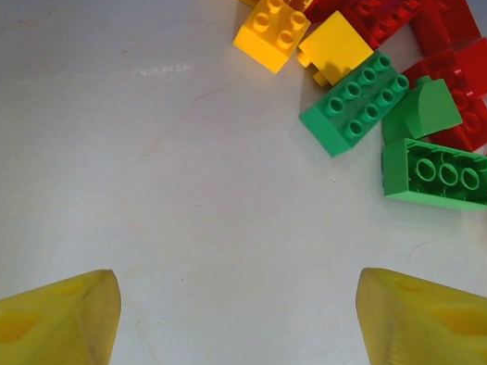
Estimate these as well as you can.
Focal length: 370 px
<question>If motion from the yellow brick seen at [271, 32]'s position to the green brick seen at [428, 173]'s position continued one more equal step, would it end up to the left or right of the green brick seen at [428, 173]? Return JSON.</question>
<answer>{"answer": "right"}</answer>
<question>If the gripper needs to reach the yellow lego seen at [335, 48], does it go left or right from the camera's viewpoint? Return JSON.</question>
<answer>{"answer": "right"}</answer>
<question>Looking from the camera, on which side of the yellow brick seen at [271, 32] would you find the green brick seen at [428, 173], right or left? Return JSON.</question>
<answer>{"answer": "right"}</answer>
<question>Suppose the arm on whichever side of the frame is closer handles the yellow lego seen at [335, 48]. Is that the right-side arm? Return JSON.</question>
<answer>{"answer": "yes"}</answer>
